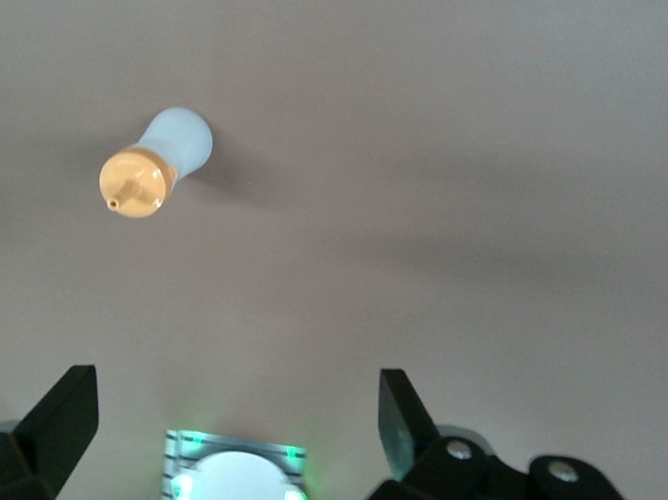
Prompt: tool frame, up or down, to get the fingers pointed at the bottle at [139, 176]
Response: up

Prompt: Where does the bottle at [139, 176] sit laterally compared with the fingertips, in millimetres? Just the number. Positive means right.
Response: -89

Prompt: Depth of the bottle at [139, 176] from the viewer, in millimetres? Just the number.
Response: 365

